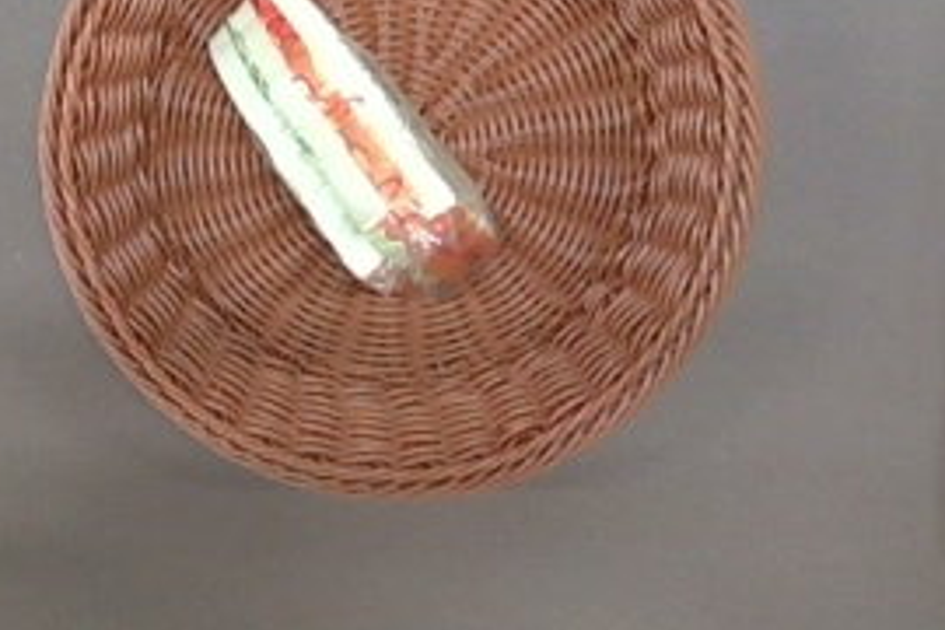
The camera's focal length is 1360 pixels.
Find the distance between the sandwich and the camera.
51.0 centimetres
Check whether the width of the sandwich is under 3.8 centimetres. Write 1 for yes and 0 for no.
0
